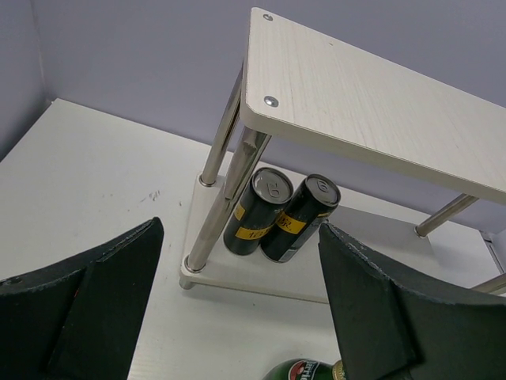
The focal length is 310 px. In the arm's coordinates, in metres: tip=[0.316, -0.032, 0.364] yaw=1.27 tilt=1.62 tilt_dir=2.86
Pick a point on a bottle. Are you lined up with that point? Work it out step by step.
Bottle: at (296, 368)
Going straight down, the gripper lands at: (152, 377)
Error right in the image ≈ 0.152 m
Error up in the image ≈ 0.003 m
Image right, in the arm's axes = (cos(yaw), sin(yaw)) = (cos(1.27), sin(1.27)) = (0.296, 0.955)
Image up, in the arm's axes = (-sin(yaw), cos(yaw)) = (-0.955, 0.296)
Move = error right * image right + error up * image up = 0.152 * (0.296, 0.955) + 0.003 * (-0.955, 0.296) = (0.042, 0.146) m
Goal = tip + move = (0.316, -0.032) + (0.042, 0.146) = (0.358, 0.114) m
Distance to move = sqrt(0.042^2 + 0.146^2) = 0.152 m
Lined up (within 0.02 m)? 0.152 >= 0.02, so no
